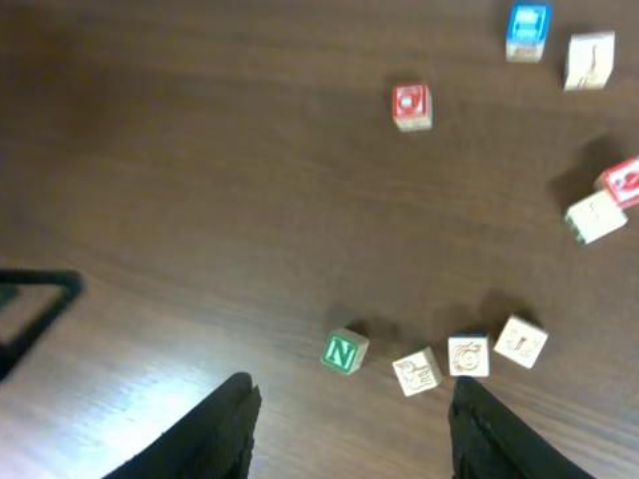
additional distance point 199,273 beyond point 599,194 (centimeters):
18.0
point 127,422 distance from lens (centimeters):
51.3
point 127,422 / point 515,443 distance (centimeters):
54.7
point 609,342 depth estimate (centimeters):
32.6
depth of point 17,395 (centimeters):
58.9
